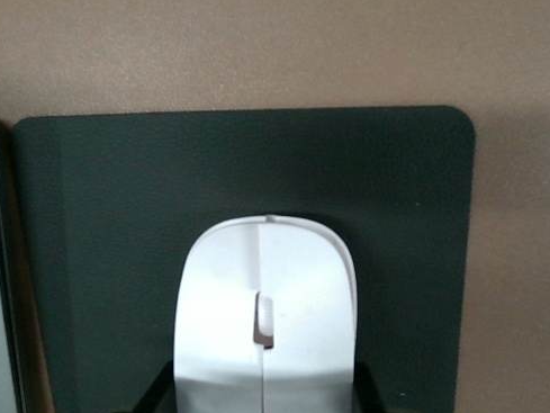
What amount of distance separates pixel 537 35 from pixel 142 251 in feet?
0.493

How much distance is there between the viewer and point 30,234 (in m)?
0.163

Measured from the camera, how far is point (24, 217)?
16.2 cm

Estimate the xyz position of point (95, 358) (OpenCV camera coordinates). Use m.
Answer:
(-0.071, 0.060, 0.170)

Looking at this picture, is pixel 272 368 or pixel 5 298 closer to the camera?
pixel 272 368

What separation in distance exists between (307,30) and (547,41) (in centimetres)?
7.6

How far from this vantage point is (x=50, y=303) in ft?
0.549

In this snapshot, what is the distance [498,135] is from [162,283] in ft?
0.421

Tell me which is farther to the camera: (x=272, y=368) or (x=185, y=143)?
(x=185, y=143)

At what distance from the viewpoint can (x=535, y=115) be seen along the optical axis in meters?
0.140

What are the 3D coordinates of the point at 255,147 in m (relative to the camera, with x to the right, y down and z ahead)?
(-0.006, -0.020, 0.150)

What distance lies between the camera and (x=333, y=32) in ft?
0.465

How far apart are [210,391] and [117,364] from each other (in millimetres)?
58

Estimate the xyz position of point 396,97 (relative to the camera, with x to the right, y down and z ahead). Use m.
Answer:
(0.040, -0.036, 0.143)

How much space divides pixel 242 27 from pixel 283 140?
3.8 cm

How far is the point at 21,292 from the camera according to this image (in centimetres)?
16.6

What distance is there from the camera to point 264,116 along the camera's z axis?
148mm

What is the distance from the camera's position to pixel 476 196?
0.481 feet

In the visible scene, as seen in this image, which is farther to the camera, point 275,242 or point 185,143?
point 185,143

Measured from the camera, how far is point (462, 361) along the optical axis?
0.157 m

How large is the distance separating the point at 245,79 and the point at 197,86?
0.016m
